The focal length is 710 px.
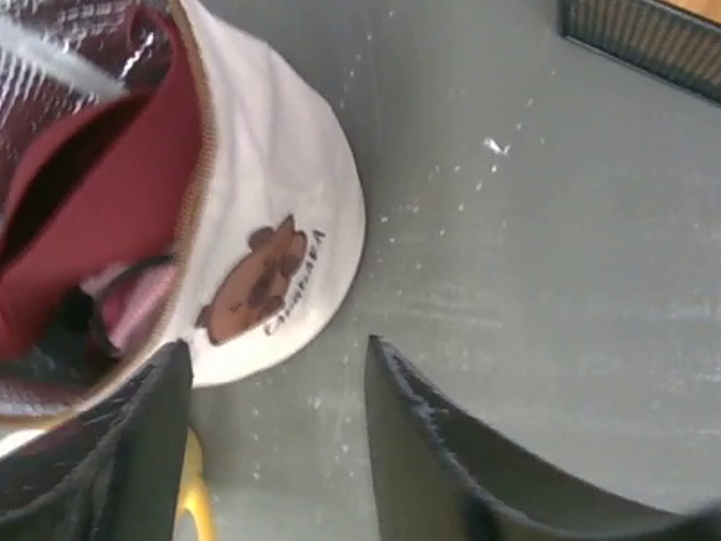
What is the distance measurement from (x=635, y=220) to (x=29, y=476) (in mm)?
314

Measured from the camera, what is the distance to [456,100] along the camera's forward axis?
0.360 metres

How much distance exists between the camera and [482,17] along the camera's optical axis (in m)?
0.354

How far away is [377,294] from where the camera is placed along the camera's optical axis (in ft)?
1.231

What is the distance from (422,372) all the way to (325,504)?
9.3 cm

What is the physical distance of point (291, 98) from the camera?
29.3 centimetres

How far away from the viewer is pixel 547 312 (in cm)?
35.3

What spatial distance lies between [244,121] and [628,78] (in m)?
0.191

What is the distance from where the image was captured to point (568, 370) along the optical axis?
0.351 metres

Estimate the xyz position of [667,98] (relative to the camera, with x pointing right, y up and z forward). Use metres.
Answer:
(0.140, 0.079, 0.334)

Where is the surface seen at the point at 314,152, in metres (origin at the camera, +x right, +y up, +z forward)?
(-0.021, 0.052, 0.312)

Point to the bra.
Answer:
(89, 206)

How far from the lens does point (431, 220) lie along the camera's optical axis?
36.6cm

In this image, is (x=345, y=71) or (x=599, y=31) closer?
(x=599, y=31)

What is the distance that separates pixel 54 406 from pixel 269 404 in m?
0.160

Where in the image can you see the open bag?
(271, 206)

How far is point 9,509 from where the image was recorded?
0.065 m

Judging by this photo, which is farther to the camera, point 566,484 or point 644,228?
point 644,228

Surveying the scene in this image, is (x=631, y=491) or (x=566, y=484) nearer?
(x=566, y=484)
